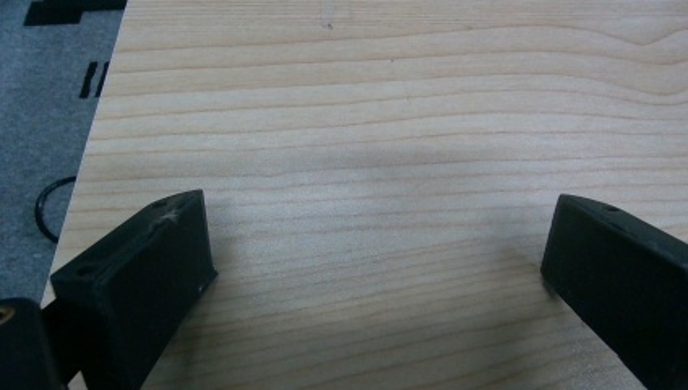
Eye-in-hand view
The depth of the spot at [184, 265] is 2.8 inches.
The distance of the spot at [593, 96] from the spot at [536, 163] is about 1.5 inches.
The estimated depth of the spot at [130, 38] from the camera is 5.2 inches.
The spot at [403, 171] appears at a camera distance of 4.3 inches.
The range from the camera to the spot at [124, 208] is 4.0 inches.
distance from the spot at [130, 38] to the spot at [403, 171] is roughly 4.5 inches
